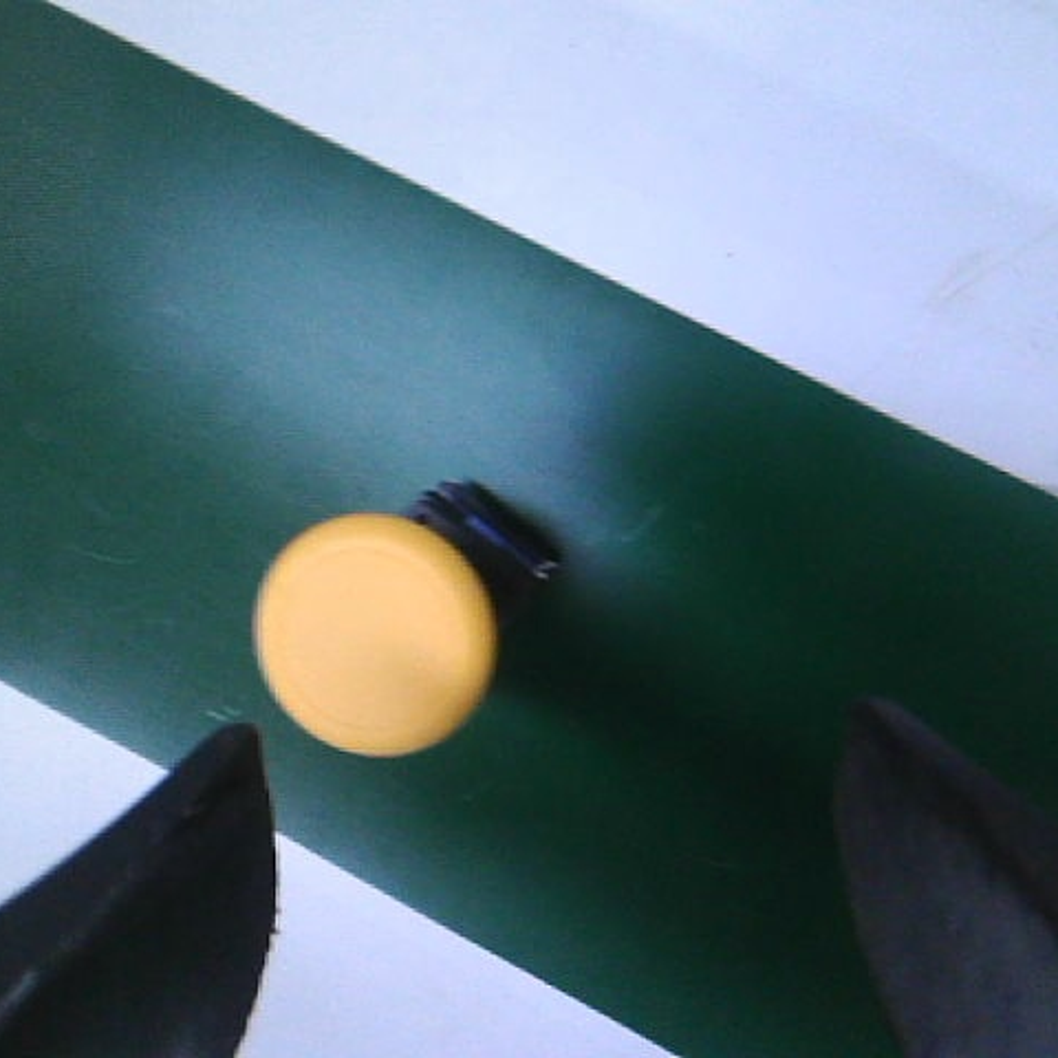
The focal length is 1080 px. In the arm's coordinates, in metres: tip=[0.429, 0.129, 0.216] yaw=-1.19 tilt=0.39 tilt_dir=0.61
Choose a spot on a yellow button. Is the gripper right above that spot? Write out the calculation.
Yellow button: at (371, 622)
Going straight down, the gripper lands at: (618, 659)
Gap right in the image ≈ -0.034 m
Gap up in the image ≈ 0.016 m
Image right, in the arm's axes = (cos(yaw), sin(yaw)) = (cos(-1.19), sin(-1.19)) = (0.372, -0.928)
Image up, in the arm's axes = (-sin(yaw), cos(yaw)) = (0.928, 0.372)
Move = gap right × image right + gap up × image up = -0.034 × (0.372, -0.928) + 0.016 × (0.928, 0.372) = (0.002, 0.038) m
New position = tip + move = (0.429, 0.129) + (0.002, 0.038) = (0.431, 0.167) m
Distance to move = √(0.002² + 0.038²) = 0.038 m
Lined up (within 0.02 m)? 0.038 ≥ 0.02, so no
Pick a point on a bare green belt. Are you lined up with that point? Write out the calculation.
Bare green belt: at (162, 331)
Going straight down, the gripper lands at: (618, 659)
Gap right in the image ≈ -0.101 m
Gap up in the image ≈ 0.076 m
Image right, in the arm's axes = (cos(yaw), sin(yaw)) = (cos(-1.19), sin(-1.19)) = (0.372, -0.928)
Image up, in the arm's axes = (-sin(yaw), cos(yaw)) = (0.928, 0.372)
Move = gap right × image right + gap up × image up = -0.101 × (0.372, -0.928) + 0.076 × (0.928, 0.372) = (0.033, 0.122) m
New position = tip + move = (0.429, 0.129) + (0.033, 0.122) = (0.462, 0.251) m
Distance to move = √(0.033² + 0.122²) = 0.126 m
Lined up (within 0.02 m)? 0.126 ≥ 0.02, so no
